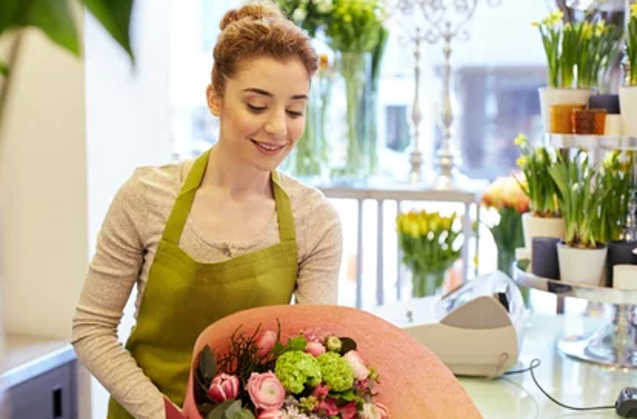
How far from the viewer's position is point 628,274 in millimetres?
2342

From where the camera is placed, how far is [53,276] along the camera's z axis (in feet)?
10.2

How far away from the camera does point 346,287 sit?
438 cm

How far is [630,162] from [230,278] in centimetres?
117

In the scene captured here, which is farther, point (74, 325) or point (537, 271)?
point (537, 271)

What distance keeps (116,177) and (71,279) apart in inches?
13.9

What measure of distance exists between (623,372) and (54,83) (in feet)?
6.01

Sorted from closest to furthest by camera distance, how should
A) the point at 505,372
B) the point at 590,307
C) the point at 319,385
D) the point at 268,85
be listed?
the point at 319,385 < the point at 268,85 < the point at 505,372 < the point at 590,307

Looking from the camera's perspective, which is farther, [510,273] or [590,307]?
[510,273]

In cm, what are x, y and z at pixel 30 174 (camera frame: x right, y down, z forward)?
(-90, -11, 303)

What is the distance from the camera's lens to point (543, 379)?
2.22m

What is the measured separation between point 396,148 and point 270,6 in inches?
98.4

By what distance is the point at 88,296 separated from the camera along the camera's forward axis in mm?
1861

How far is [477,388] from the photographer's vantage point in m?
2.13

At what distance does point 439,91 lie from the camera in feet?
14.3

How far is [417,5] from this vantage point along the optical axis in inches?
163

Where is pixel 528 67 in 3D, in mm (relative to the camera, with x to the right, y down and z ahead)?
(922, -625, 4326)

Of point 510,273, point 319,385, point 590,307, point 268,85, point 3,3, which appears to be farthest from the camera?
point 510,273

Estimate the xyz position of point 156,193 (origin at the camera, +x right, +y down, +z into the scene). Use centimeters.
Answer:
(-32, -3, 191)

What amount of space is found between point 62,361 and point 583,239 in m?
1.57

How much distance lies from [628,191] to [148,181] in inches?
48.4

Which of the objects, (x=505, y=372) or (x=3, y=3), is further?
(x=505, y=372)

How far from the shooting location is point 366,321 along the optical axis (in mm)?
1509
